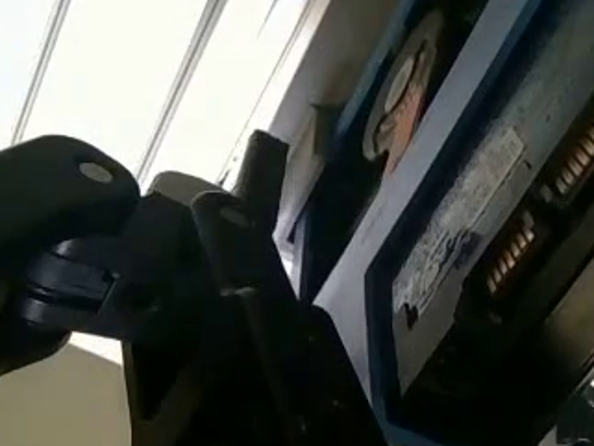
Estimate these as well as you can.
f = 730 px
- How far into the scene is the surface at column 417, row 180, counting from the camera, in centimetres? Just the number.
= 11.2
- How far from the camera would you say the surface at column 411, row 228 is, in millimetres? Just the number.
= 111
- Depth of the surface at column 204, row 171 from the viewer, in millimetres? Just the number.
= 247
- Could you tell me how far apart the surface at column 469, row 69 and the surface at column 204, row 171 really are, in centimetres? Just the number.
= 14.7
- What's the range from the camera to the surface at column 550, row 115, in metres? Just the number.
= 0.086
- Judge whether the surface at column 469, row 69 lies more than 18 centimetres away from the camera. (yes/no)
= No
